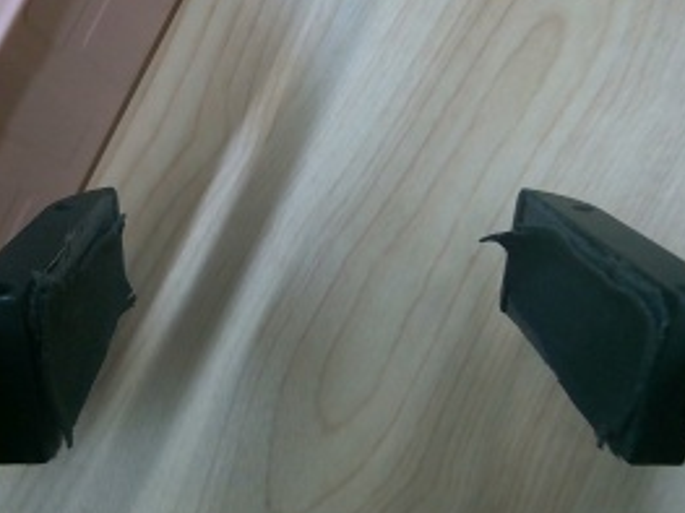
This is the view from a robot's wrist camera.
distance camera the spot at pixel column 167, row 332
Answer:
Roughly 13.1 cm
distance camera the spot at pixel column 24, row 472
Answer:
Roughly 12.9 cm
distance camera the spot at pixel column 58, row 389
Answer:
Roughly 7.2 cm
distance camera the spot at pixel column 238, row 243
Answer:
Roughly 13.2 cm
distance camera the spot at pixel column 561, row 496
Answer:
Roughly 11.3 cm
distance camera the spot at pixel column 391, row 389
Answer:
Roughly 12.1 cm
